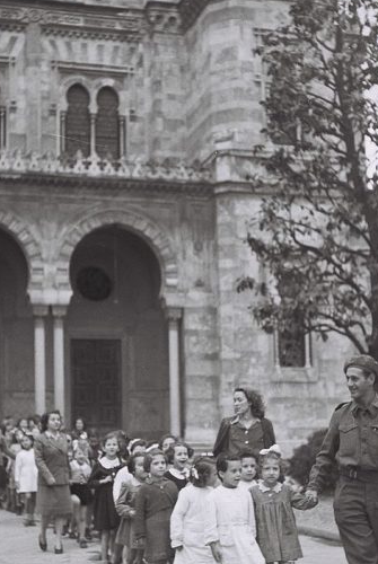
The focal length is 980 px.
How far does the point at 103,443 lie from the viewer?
1185cm

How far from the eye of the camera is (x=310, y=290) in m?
14.7

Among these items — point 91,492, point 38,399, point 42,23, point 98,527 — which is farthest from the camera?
point 42,23

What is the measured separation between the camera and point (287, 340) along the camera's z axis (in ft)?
76.2

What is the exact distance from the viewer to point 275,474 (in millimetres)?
7793

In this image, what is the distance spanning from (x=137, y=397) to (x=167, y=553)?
16.7 m

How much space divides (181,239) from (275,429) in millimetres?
5087

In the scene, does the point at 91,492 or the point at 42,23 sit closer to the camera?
the point at 91,492

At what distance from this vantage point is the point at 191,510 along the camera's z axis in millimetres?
8047

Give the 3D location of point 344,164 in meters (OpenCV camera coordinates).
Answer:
(2.48, -1.88, 15.60)

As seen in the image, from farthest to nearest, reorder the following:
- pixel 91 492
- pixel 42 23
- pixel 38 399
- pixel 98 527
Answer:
pixel 42 23, pixel 38 399, pixel 91 492, pixel 98 527

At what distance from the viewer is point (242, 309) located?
23234 millimetres

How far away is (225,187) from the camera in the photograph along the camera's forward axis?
2361 cm

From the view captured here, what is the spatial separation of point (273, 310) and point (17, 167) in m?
9.55

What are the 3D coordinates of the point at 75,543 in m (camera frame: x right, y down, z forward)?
(-1.49, 3.42, 12.76)

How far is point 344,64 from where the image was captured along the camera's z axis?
50.8 feet

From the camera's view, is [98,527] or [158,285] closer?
[98,527]

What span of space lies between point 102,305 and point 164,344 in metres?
1.92

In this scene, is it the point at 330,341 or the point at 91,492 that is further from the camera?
the point at 330,341

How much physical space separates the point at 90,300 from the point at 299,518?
12.3 m

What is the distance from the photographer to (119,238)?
25.3m

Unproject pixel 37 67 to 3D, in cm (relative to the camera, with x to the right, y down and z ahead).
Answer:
(-405, -575, 2623)

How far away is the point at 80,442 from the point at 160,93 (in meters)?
14.5
